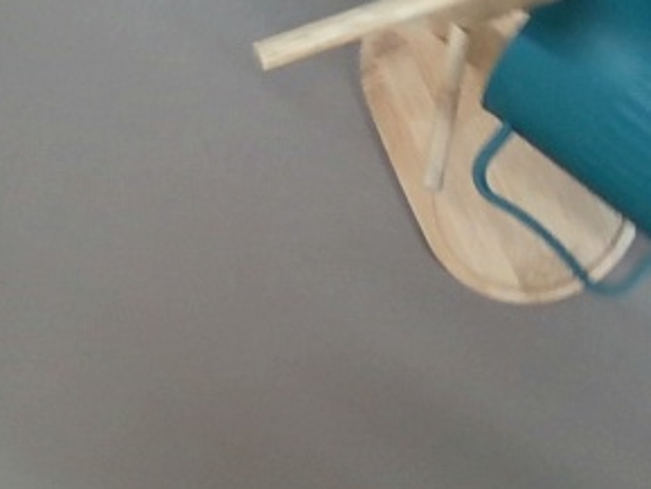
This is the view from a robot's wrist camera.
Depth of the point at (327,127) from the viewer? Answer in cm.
Close to 53.6cm.
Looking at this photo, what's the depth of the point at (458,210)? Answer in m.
Estimated at 0.534m.
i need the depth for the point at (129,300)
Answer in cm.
Depth: 56.0cm.
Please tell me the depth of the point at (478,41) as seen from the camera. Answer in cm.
I'd estimate 51.3cm.
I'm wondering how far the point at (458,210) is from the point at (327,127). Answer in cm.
About 9.5cm.
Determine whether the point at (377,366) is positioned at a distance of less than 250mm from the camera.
no
